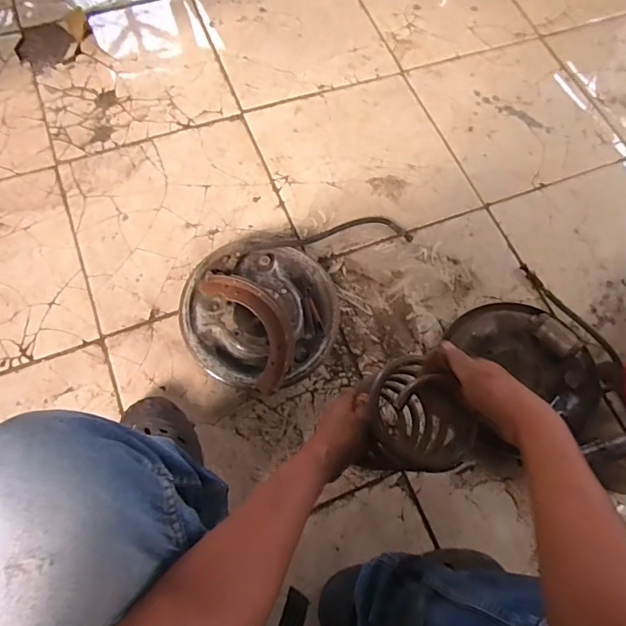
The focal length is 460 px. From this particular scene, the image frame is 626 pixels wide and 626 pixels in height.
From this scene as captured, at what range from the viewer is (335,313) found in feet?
2.697

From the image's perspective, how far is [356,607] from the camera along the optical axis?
601 mm

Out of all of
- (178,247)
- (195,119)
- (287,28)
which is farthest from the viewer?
(287,28)

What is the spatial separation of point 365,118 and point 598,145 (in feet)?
1.807

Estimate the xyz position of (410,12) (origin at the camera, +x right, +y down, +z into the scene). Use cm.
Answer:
(25.0, -76.6, 117.8)

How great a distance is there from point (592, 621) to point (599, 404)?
2.045 feet

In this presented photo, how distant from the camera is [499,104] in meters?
1.098

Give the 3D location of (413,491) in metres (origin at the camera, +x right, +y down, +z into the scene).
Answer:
(0.168, 0.297, 0.767)

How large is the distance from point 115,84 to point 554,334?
41.47 inches

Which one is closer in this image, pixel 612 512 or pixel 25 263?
pixel 612 512

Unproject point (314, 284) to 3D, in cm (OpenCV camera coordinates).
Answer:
(0.3, -5.2, 84.5)

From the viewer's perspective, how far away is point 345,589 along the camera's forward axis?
25.11 inches

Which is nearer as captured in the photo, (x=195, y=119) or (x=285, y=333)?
(x=285, y=333)

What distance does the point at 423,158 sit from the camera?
1.016m

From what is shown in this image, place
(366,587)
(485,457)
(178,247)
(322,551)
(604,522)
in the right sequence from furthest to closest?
(178,247)
(485,457)
(322,551)
(366,587)
(604,522)

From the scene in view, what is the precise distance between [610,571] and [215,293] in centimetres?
64.8

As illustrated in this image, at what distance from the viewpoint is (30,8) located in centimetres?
110.5

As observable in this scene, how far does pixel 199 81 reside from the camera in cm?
105.0

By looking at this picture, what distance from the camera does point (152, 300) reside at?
855 millimetres

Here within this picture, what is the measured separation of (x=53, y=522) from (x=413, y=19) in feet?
4.298

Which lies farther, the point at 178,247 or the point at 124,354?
the point at 178,247

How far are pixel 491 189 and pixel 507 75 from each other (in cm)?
34.7

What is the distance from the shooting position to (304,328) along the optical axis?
825mm
